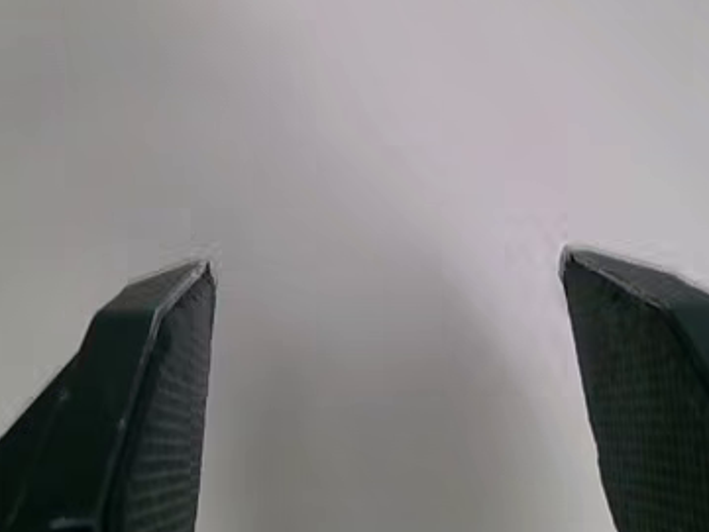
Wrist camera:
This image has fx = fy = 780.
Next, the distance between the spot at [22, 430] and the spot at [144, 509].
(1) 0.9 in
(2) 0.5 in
2
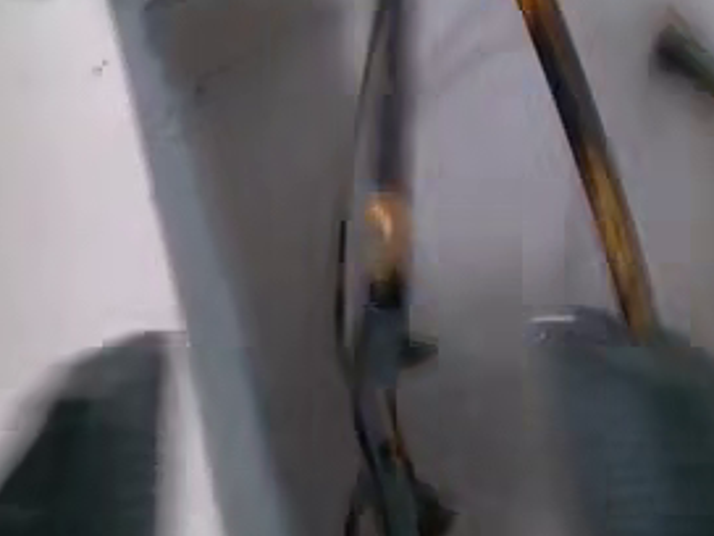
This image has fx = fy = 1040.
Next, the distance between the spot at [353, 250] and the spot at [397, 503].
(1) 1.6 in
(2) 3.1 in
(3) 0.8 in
1
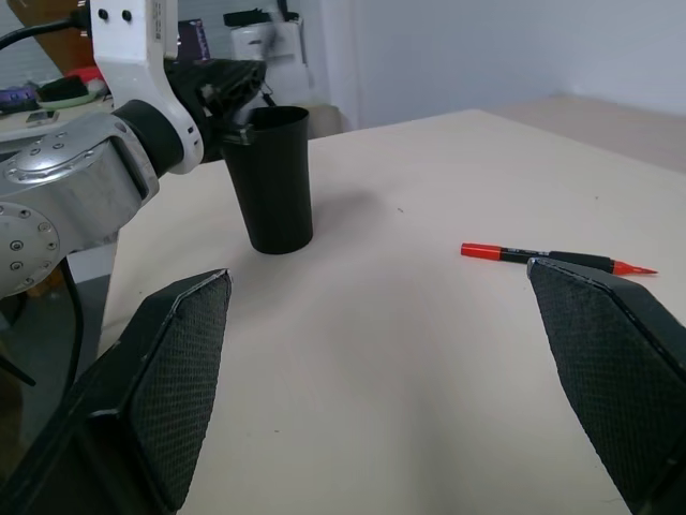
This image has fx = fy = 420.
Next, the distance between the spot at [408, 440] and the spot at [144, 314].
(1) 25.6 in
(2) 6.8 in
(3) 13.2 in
2
